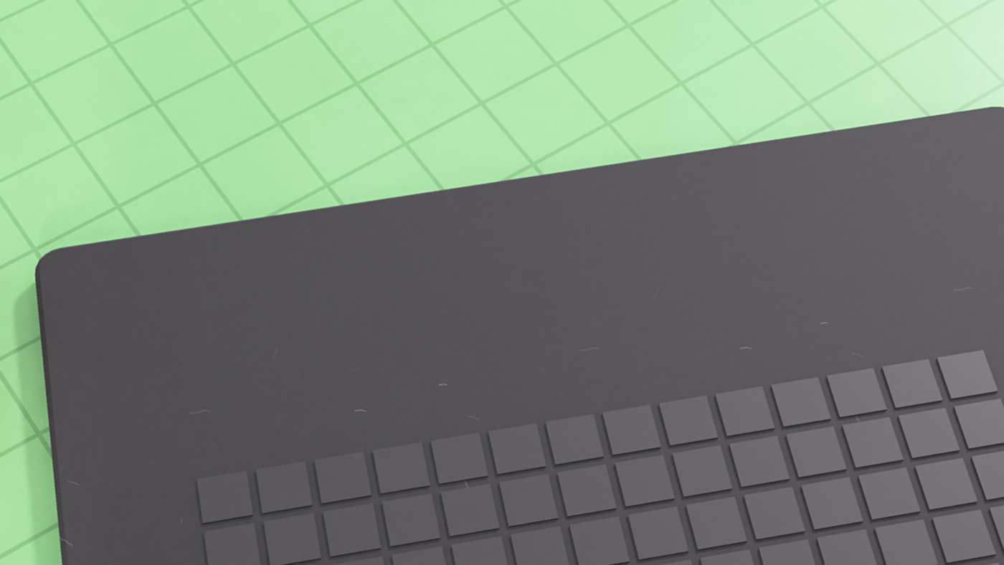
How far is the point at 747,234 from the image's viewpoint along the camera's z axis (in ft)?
2.520

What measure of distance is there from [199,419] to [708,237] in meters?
0.185

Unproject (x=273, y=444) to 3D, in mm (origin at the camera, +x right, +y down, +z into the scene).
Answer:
(-74, 52, 721)

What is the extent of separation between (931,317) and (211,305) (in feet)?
0.796

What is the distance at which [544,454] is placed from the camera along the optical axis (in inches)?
28.35

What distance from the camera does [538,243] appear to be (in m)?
0.765

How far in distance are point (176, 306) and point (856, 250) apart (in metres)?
0.233

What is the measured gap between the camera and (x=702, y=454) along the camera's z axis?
71.9 cm

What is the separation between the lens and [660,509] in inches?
27.90

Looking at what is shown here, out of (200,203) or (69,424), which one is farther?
(200,203)

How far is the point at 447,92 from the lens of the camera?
0.816 metres

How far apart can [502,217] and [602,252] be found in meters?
0.037

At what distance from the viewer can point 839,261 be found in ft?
2.501

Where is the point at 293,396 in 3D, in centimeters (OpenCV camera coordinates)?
(-6.8, 3.7, 73.1)

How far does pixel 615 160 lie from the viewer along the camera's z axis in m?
0.800

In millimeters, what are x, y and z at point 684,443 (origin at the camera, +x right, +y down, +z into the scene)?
(59, 52, 722)

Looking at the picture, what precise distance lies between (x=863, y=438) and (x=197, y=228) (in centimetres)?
23.7

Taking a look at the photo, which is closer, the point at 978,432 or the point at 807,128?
the point at 978,432

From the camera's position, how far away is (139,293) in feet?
2.469

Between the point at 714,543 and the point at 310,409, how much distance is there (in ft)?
0.455
